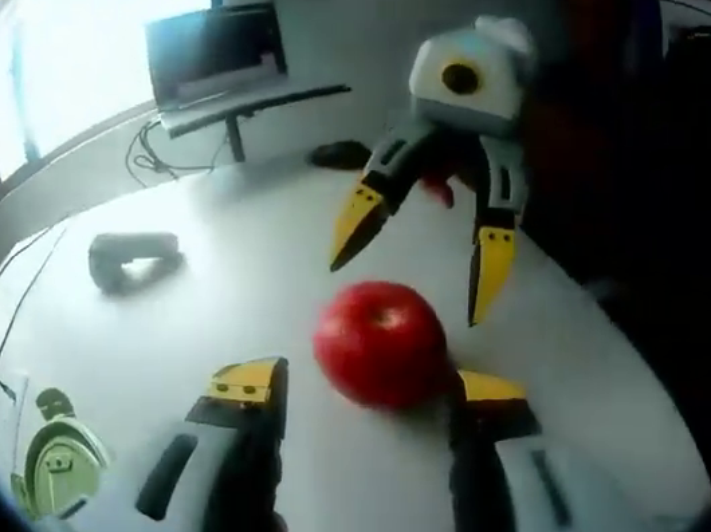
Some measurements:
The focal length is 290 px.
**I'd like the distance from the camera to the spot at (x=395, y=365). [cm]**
Estimated at 11.8 centimeters.

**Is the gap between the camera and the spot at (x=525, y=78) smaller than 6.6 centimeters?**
no

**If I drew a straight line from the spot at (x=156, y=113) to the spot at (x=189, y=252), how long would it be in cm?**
86.0 centimeters or so.

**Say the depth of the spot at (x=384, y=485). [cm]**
Its depth is about 11.2 centimeters.

